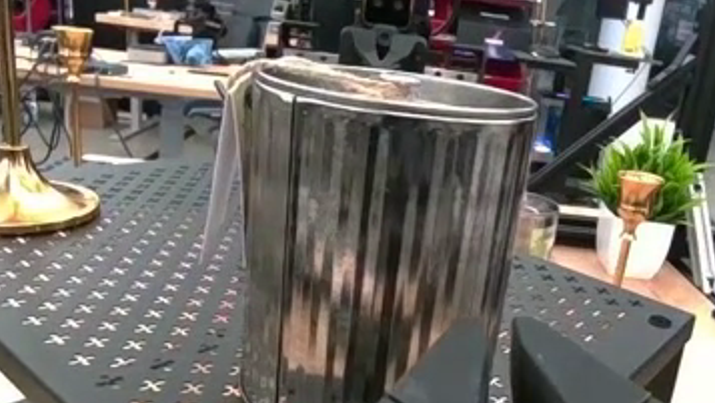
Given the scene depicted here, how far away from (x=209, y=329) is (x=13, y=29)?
0.541 feet

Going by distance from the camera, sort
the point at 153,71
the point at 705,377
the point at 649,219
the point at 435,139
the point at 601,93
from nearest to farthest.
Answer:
the point at 435,139, the point at 705,377, the point at 649,219, the point at 153,71, the point at 601,93

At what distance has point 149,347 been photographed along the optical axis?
0.694ft

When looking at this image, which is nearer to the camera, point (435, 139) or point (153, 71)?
point (435, 139)

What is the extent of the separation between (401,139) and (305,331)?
0.054m

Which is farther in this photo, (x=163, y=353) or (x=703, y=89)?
(x=703, y=89)

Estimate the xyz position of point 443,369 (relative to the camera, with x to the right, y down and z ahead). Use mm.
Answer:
(11, 21, 81)

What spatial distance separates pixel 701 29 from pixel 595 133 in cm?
16.3

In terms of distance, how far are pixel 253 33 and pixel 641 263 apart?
2971 mm

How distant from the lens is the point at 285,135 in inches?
5.97

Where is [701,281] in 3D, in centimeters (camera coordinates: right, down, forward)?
(37.5, 8.7, 66.0)

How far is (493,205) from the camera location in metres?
0.156

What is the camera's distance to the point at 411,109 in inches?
5.66

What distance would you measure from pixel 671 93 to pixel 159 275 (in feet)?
2.137

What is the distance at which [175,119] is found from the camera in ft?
10.164

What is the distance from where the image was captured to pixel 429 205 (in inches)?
5.81

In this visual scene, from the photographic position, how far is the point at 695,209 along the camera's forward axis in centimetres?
69.1

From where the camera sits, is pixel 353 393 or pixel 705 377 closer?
pixel 353 393

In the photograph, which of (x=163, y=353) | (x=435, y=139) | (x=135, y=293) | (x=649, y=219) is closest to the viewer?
(x=435, y=139)

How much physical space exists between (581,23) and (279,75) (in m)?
4.458

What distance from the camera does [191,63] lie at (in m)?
2.527

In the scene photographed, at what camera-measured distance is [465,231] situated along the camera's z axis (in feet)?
0.503

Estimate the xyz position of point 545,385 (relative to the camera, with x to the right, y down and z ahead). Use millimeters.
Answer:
(23, 23, 77)
